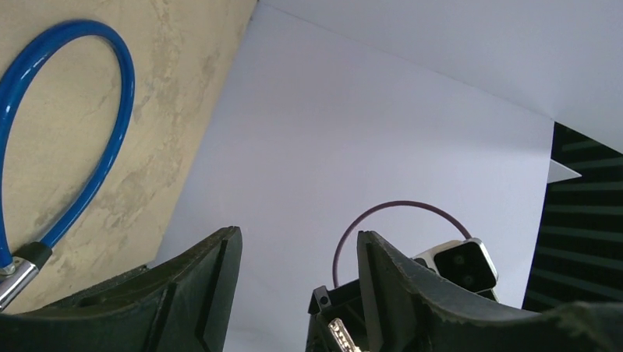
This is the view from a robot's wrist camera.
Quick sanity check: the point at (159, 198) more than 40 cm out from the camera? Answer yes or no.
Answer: Yes.
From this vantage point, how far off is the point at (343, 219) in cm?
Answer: 84.9
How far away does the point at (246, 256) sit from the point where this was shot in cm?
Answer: 80.9
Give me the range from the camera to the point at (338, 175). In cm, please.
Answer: 86.3
